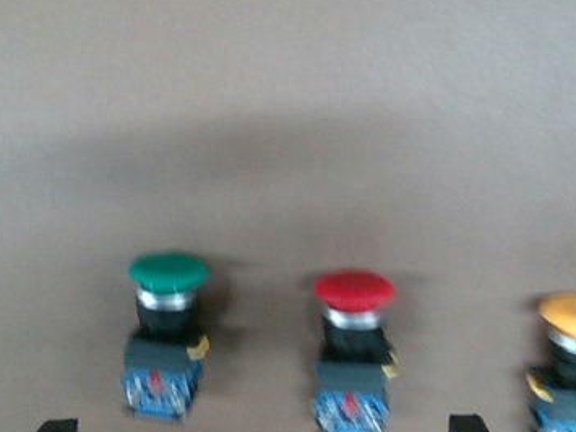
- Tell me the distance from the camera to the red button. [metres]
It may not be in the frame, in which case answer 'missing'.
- 0.296 m
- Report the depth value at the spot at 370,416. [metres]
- 0.301 m
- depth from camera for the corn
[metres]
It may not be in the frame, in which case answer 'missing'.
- missing
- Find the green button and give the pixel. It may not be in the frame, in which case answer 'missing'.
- 169,273
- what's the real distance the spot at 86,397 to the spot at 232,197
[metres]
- 0.141 m
